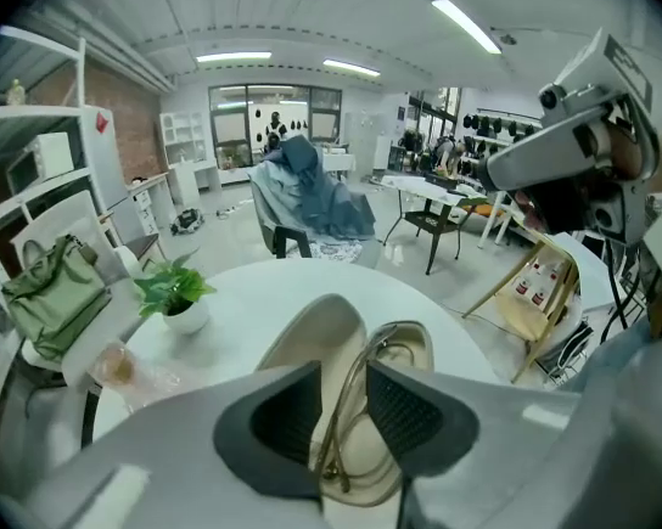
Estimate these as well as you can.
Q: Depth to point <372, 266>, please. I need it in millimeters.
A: 721 millimeters
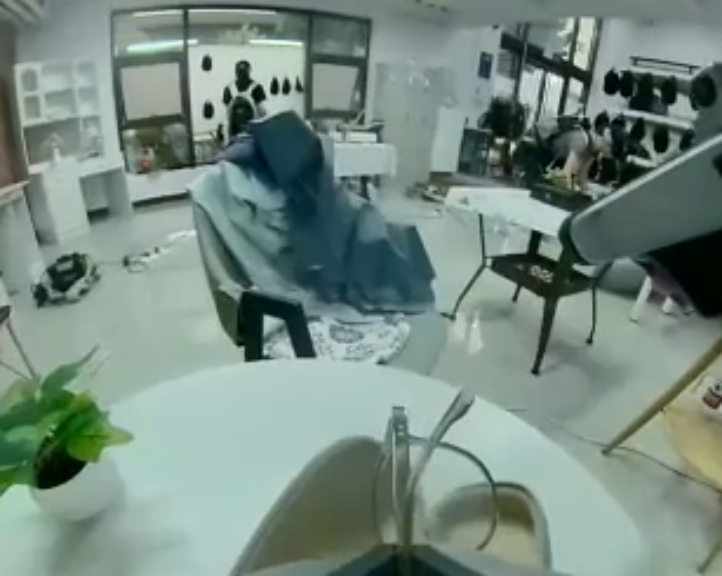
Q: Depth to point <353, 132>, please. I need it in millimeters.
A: 2704 millimeters
